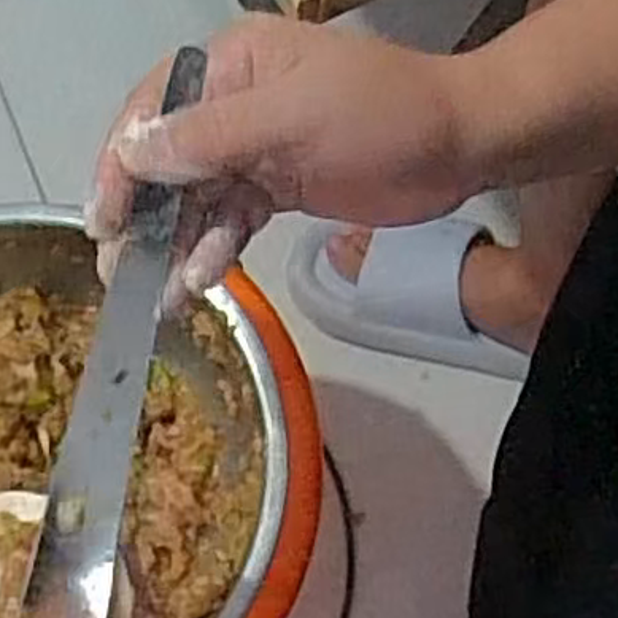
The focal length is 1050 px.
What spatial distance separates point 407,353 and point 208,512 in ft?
1.24

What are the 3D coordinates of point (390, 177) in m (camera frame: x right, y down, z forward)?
(0.025, -0.040, 0.319)

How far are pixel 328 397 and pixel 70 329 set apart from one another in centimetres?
36.1

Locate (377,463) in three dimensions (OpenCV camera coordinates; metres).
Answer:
(0.053, 0.117, 0.820)

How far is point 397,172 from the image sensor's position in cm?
31.7

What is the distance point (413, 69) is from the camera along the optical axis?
0.32 meters

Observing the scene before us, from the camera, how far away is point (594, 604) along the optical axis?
52.8cm

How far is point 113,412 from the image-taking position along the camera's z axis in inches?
12.57

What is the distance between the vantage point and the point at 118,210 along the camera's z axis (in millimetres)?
307

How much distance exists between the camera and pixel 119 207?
1.008ft

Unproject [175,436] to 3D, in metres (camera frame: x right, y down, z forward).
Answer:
(-0.062, 0.059, 0.503)

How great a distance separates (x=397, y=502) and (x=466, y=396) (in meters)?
0.10

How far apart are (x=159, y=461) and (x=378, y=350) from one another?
371 millimetres

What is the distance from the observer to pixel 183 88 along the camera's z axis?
0.31 meters

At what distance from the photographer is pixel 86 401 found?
0.32 metres

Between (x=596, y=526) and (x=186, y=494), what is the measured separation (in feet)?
0.68

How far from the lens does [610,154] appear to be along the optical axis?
1.190ft

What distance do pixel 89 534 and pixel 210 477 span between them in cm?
18.1

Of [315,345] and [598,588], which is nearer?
[598,588]
